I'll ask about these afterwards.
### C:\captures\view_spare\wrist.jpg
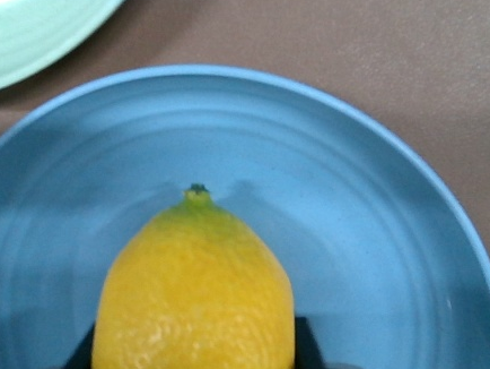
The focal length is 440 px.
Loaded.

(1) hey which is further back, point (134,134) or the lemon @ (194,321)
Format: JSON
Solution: {"result": "point (134,134)"}
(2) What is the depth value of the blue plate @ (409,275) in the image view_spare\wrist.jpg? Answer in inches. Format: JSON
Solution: {"result_in": 5.7}
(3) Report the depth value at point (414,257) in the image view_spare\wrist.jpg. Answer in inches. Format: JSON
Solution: {"result_in": 5.6}
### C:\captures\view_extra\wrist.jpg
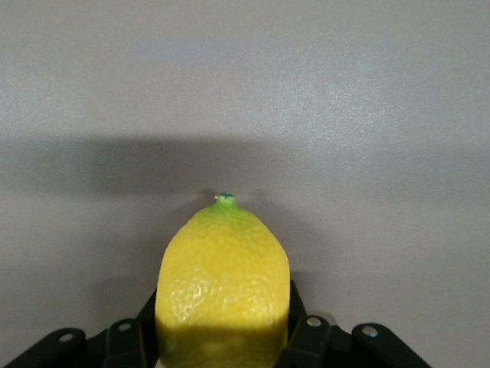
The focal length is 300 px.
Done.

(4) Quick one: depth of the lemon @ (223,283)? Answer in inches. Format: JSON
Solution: {"result_in": 4.0}
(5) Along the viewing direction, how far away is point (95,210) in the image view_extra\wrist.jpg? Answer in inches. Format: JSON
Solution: {"result_in": 6.0}
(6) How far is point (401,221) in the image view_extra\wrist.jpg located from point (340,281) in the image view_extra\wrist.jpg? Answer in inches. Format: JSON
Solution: {"result_in": 1.8}
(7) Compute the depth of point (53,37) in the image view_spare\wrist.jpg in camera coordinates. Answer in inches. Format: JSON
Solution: {"result_in": 5.2}
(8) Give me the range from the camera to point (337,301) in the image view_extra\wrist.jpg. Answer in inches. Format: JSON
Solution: {"result_in": 6.3}
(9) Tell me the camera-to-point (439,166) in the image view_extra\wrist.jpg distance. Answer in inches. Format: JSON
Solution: {"result_in": 5.9}
